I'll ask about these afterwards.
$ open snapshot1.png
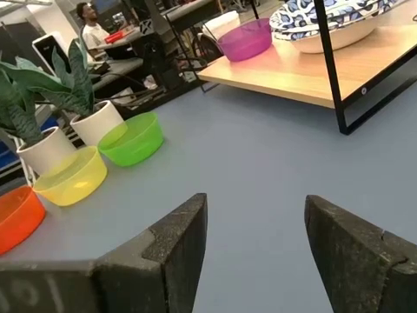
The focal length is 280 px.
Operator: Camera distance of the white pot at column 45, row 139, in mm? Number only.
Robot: 590
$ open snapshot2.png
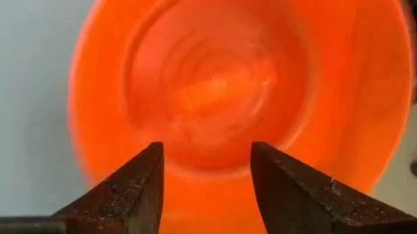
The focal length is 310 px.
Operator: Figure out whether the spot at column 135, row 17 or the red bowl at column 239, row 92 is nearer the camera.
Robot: spot at column 135, row 17
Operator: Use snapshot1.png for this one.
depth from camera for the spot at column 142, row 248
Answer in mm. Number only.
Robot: 67
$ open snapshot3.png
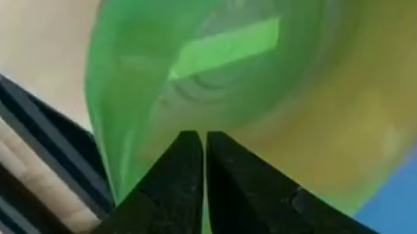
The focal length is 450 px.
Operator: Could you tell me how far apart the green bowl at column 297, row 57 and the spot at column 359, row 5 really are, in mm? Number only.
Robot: 29
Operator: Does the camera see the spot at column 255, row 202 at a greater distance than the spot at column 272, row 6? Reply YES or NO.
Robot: NO
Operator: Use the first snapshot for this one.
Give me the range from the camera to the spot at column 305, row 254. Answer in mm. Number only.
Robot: 221
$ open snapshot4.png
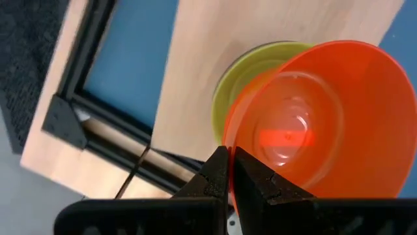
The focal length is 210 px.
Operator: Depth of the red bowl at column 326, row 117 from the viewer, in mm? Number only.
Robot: 147
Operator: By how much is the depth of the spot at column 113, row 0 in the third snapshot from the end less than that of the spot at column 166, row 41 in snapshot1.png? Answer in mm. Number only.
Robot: 555
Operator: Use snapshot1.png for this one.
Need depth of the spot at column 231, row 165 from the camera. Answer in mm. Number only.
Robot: 367
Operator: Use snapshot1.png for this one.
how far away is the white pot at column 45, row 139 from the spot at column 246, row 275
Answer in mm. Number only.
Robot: 525
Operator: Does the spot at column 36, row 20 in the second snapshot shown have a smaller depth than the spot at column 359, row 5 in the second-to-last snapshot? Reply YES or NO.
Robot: YES
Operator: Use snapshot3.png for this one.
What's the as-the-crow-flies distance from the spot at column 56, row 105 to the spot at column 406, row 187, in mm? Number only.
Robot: 223
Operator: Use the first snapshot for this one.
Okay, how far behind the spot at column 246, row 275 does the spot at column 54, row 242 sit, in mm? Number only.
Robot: 174
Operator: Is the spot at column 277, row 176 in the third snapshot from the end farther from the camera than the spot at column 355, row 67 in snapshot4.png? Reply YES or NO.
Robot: NO
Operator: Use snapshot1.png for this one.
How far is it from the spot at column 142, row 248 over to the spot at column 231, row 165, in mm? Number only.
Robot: 304
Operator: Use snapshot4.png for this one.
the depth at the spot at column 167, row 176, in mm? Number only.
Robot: 314
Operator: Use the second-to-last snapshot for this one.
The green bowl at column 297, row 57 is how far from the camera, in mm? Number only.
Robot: 176
